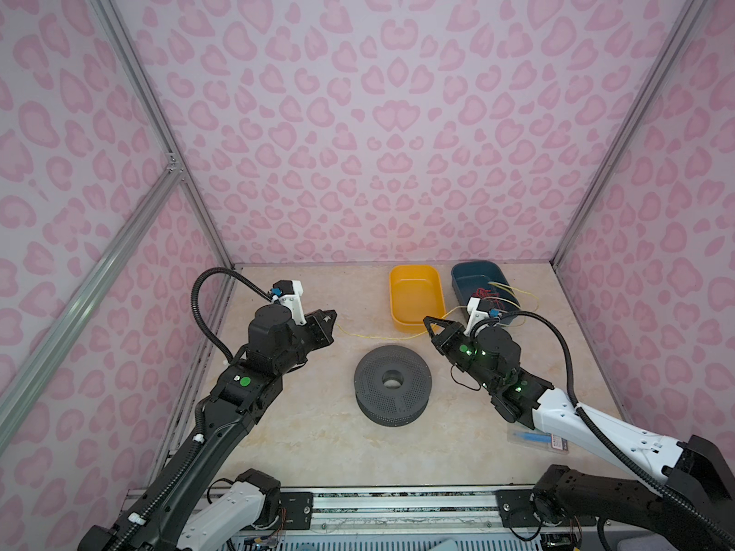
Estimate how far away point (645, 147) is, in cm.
86.4
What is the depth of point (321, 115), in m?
0.89
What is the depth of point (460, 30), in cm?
75.4
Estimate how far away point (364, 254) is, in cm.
123.0
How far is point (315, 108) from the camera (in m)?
0.87
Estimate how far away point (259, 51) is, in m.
0.78
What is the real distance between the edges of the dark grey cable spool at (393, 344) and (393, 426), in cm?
20.9
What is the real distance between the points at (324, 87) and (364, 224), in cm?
41.6
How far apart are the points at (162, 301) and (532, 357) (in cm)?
103.9
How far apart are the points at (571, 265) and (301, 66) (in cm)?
103.7
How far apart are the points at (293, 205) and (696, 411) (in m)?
1.15
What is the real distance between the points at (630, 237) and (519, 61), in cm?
53.7
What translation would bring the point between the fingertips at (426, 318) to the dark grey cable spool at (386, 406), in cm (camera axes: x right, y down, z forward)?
-8.8, 21.8, 6.4
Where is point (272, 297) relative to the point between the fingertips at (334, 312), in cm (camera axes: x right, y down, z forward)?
-9.6, -3.4, -12.1
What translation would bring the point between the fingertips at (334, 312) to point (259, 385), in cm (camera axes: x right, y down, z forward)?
-8.4, 9.4, -22.5
